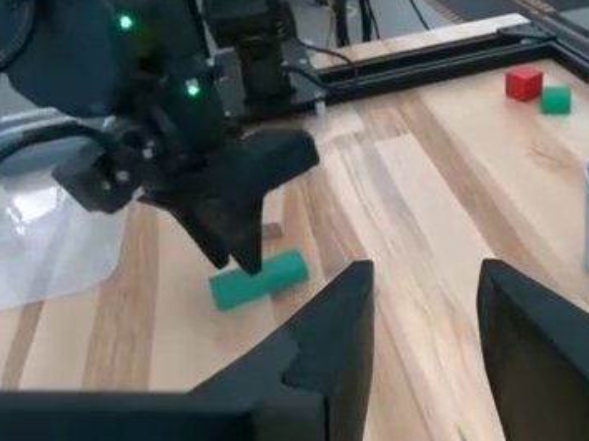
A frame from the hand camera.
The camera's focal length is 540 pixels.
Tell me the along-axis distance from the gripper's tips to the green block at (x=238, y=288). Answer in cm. 25.6 cm
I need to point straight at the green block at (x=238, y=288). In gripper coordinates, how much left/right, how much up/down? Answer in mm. 113 mm left, 154 mm down
